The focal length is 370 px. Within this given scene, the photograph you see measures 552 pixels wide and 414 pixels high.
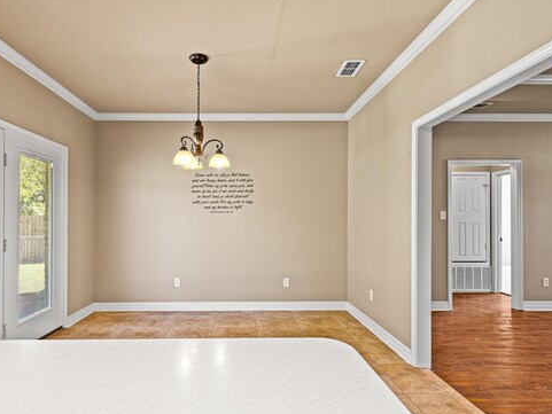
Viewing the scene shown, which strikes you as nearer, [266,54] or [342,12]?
[342,12]

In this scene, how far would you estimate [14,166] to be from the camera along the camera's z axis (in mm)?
3146

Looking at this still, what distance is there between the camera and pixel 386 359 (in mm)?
3410

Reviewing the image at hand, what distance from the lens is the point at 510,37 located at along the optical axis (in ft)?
7.21

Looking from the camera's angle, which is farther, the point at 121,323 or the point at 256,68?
the point at 121,323

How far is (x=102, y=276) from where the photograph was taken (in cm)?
485

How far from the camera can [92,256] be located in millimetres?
4771

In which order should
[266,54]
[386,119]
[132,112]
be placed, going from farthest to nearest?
[132,112], [386,119], [266,54]

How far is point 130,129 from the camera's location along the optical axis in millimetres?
4979

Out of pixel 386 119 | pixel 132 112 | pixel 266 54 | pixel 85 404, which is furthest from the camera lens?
pixel 132 112

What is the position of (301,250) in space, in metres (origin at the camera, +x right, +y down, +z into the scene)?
(0.34, 0.61, 5.13)

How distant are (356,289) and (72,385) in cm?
449

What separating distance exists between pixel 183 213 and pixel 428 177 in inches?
123

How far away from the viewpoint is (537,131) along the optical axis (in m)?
5.60

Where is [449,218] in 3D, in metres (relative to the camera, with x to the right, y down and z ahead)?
(2.44, 0.17, 5.44)

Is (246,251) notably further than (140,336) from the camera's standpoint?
Yes

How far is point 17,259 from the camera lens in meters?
3.21

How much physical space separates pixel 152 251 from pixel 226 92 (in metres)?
2.35

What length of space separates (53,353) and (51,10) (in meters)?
2.66

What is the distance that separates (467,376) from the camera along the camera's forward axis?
3055 mm

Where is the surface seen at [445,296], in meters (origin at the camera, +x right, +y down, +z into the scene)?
(2.40, 1.28, 5.40)

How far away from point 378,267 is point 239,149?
239 centimetres

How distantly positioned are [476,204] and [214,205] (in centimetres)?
456
